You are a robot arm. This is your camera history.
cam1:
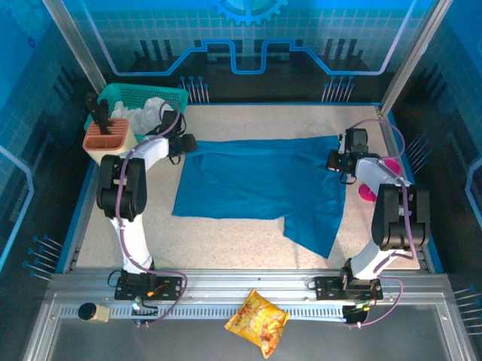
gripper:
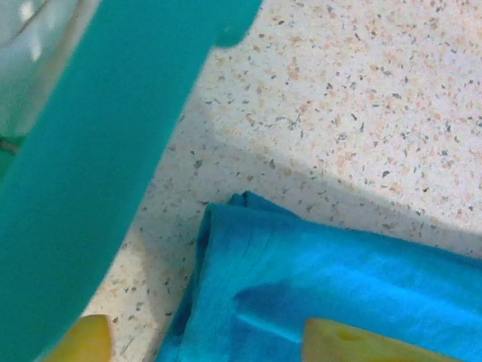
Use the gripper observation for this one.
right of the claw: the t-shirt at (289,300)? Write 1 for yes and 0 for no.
1

